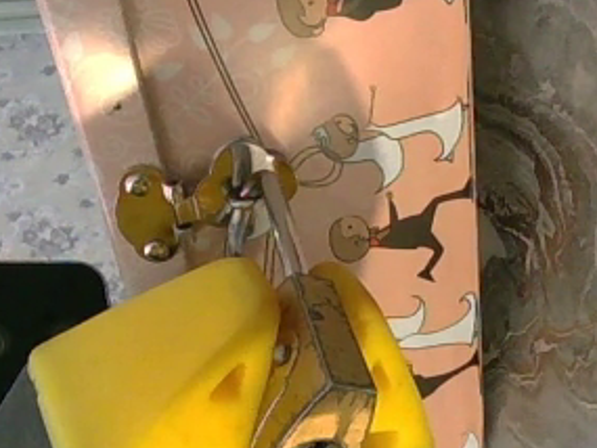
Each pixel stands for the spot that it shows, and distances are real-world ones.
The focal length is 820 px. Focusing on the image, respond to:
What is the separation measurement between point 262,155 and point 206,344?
0.052 metres

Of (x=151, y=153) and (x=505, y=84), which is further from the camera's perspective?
(x=505, y=84)

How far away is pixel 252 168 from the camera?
163 mm

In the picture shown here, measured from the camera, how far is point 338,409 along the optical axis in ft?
0.370

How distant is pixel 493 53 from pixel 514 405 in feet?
0.315

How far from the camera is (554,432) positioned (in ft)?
0.660

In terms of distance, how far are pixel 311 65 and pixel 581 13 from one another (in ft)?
0.185

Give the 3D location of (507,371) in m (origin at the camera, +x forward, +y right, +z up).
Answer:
(0.222, 0.058, -0.041)

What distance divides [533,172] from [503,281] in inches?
1.47

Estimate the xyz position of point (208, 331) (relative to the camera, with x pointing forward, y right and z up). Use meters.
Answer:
(0.120, -0.013, -0.015)

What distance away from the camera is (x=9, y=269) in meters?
0.205

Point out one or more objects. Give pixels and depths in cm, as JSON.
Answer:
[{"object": "padlock", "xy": [321, 398], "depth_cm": 11.1}, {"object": "hasp", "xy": [185, 199], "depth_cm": 16.7}]

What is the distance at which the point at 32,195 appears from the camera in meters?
0.796

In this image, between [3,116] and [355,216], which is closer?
[355,216]

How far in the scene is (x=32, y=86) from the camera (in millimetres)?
826

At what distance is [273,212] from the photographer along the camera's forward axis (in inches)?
5.89

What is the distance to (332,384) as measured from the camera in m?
0.111

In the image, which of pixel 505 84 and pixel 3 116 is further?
pixel 3 116
